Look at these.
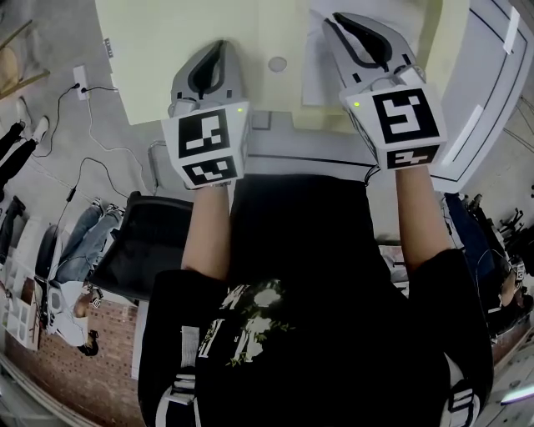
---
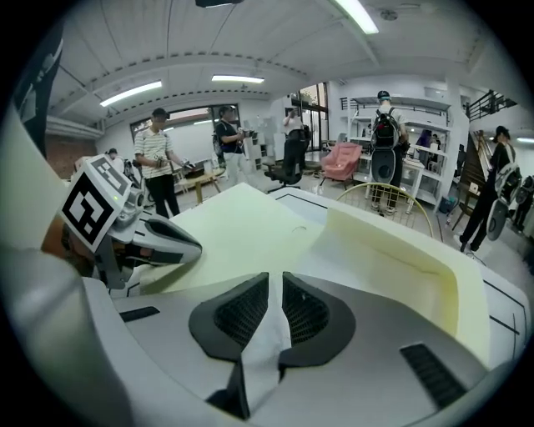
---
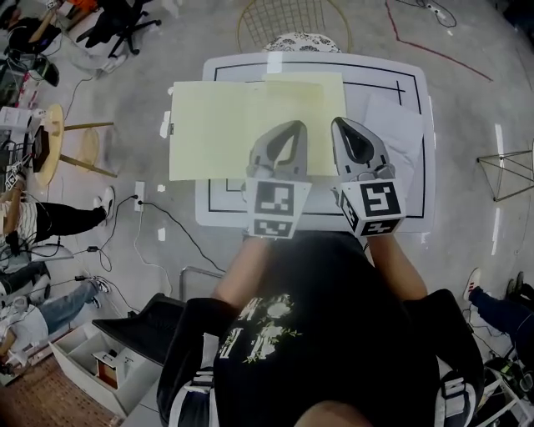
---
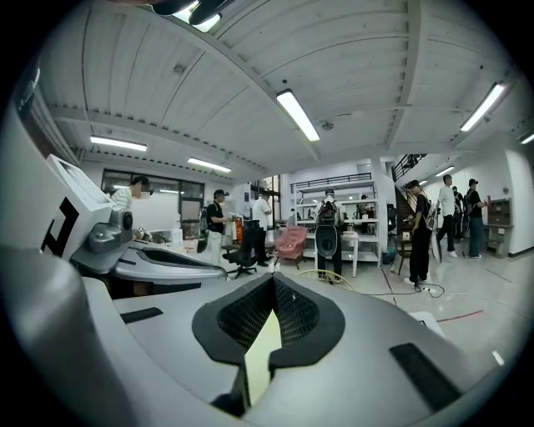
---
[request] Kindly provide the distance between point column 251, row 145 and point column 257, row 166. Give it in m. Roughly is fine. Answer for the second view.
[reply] 0.7
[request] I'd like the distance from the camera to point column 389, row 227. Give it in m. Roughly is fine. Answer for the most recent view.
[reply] 3.3
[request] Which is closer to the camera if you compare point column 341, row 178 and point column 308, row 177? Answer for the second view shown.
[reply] point column 341, row 178
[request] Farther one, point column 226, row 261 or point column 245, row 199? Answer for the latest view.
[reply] point column 245, row 199
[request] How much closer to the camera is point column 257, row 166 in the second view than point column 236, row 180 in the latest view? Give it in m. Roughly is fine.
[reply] 0.7
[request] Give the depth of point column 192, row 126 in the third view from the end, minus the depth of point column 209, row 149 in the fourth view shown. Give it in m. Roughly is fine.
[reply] 0.4
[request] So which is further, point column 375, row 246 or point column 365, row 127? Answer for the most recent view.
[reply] point column 375, row 246
